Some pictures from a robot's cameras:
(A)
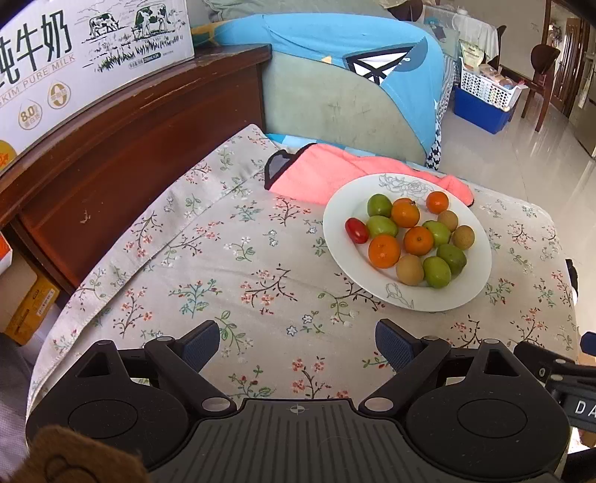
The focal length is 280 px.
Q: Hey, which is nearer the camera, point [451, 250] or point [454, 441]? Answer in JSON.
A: {"estimate": "point [454, 441]"}
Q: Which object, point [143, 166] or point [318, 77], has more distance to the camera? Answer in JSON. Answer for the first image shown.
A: {"estimate": "point [318, 77]"}
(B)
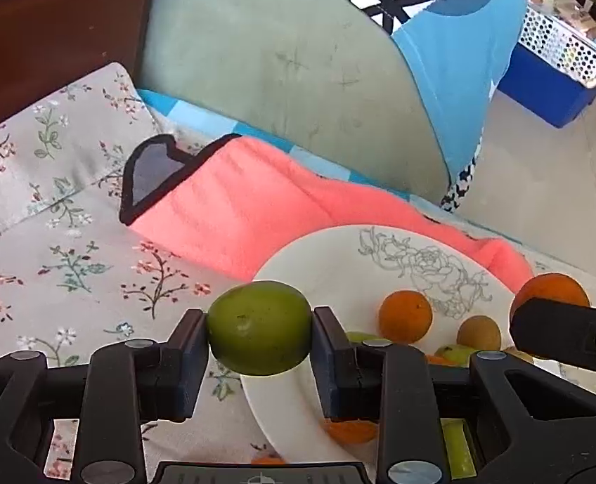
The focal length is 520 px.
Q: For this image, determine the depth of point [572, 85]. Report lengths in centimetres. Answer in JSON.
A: {"estimate_cm": 153.6}
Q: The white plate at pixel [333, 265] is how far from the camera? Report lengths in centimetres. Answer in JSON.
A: {"estimate_cm": 32.5}
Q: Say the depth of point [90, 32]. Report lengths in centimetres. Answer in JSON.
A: {"estimate_cm": 36.9}
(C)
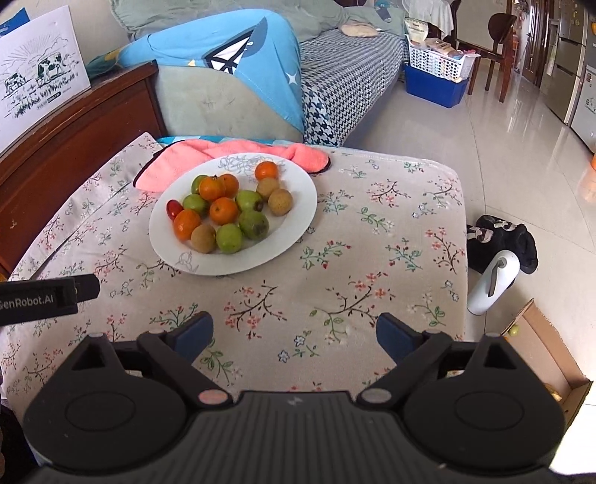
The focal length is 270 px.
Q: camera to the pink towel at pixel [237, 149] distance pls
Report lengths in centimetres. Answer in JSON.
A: {"estimate_cm": 39.3}
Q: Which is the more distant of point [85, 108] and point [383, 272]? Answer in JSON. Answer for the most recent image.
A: {"estimate": "point [85, 108]"}
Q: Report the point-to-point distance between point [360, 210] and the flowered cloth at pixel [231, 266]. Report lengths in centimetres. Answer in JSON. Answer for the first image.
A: {"estimate_cm": 16.3}
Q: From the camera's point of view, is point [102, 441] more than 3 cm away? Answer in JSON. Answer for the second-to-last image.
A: {"estimate": true}
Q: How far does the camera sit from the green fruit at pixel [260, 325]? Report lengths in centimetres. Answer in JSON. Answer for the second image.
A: {"estimate_cm": 14.1}
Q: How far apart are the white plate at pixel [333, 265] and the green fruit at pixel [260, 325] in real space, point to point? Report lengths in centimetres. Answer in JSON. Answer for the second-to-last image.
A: {"estimate_cm": 18.7}
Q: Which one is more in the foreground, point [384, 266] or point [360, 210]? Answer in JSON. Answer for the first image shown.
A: {"estimate": "point [384, 266]"}
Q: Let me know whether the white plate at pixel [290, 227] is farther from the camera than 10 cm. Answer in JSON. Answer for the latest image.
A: {"estimate": true}
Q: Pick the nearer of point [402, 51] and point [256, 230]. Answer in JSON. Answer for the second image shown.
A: {"estimate": "point [256, 230]"}
